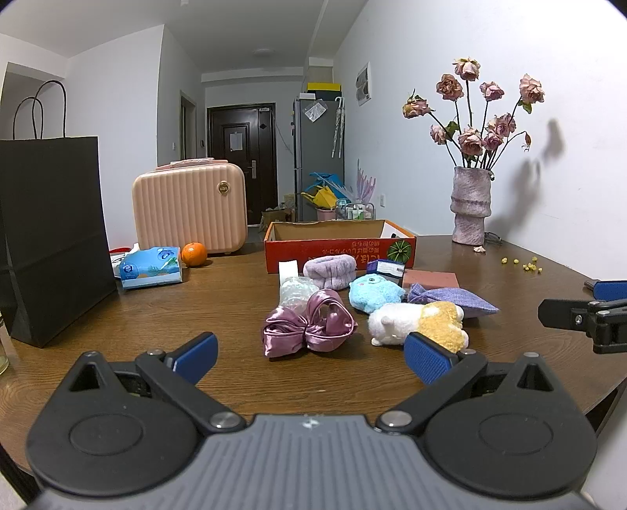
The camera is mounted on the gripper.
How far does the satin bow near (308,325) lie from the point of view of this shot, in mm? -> 344 millimetres
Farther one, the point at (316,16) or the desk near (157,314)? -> The point at (316,16)
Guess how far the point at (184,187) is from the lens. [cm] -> 66.4 centimetres
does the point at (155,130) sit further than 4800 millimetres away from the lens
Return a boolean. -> False
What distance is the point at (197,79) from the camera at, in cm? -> 361.8 centimetres
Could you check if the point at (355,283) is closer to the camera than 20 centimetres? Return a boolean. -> False
